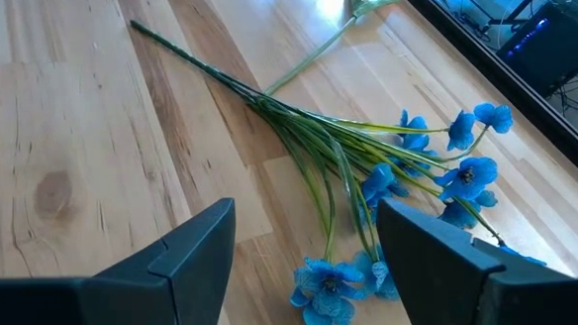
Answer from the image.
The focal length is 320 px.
Question: Suppose a sheet of paper hides the photo's left half. Would most of the blue flower located at (x=464, y=181) be hidden?
Answer: No

Question: Poking the blue flower located at (x=464, y=181) so it moves toward the image's vertical centre line: left or right side?
Answer: Right

